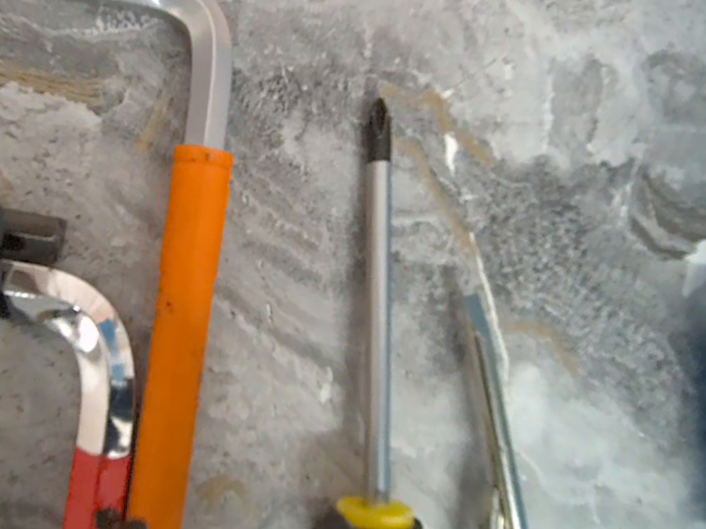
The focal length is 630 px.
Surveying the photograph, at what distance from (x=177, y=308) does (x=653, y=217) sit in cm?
10.7

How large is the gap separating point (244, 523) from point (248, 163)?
67mm

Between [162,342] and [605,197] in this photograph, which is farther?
[605,197]

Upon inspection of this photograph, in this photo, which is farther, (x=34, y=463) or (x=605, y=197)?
(x=605, y=197)

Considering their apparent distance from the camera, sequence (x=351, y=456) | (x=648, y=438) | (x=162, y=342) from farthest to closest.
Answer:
(x=648, y=438), (x=351, y=456), (x=162, y=342)

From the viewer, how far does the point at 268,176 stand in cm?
12.8

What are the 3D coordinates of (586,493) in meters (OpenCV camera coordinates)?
(0.047, 0.044, 0.152)

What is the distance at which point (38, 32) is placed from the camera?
0.367 ft

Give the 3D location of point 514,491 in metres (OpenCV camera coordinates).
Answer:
(0.029, 0.040, 0.137)

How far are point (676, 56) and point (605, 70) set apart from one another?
18 millimetres

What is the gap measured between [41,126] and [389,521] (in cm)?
9.5

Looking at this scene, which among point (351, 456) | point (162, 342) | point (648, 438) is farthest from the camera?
point (648, 438)

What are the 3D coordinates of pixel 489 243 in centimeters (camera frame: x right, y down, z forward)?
(2.7, -0.5, 14.3)

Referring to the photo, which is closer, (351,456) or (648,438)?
(351,456)

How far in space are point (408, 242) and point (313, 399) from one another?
3.6 cm

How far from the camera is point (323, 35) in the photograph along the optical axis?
0.130 m

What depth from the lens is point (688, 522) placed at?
0.160 m

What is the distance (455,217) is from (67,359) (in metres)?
0.084

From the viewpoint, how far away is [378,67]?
0.440 feet

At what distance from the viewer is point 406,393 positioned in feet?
0.454

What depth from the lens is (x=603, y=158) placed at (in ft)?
0.495

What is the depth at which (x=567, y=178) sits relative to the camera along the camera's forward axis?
0.487 ft

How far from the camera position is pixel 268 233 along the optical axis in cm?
12.8
